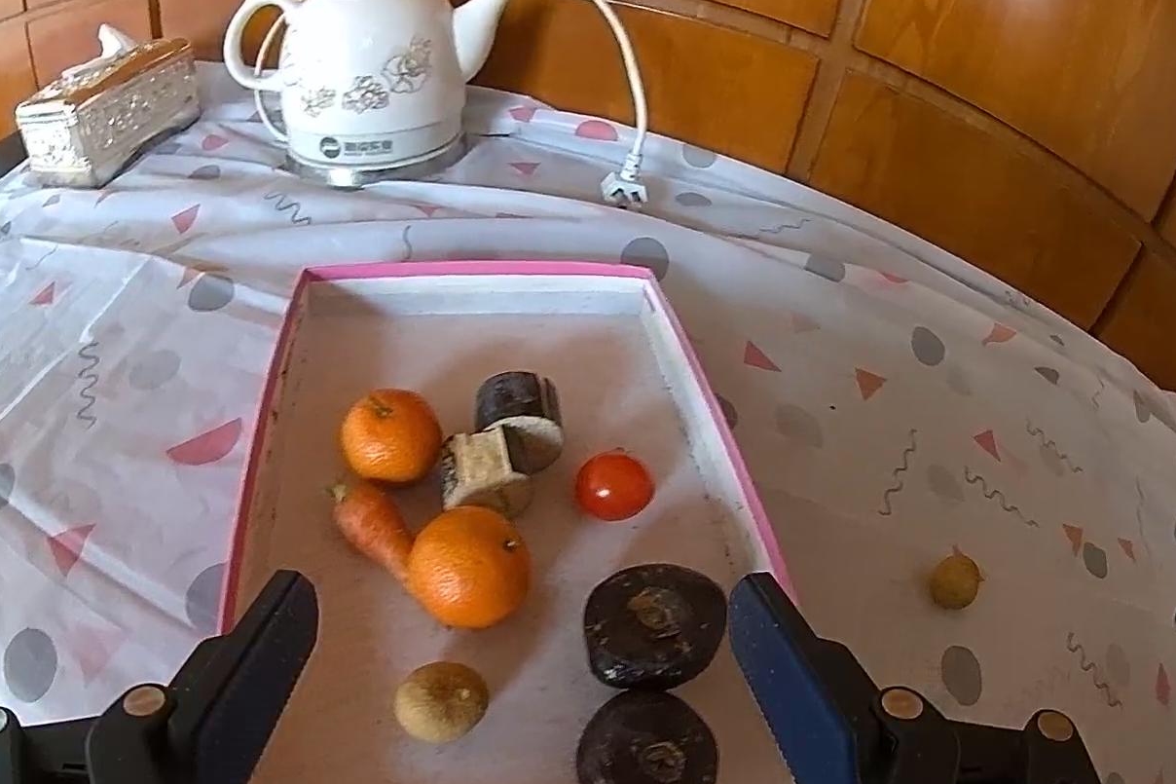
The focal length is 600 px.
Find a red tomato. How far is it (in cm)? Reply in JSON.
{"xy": [614, 486], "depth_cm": 22.2}
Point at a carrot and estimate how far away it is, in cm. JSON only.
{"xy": [373, 528], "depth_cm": 20.5}
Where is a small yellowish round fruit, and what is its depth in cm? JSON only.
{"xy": [955, 581], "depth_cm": 21.5}
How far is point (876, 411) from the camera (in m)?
0.315
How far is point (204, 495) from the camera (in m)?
0.227
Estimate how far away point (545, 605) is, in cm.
21.0
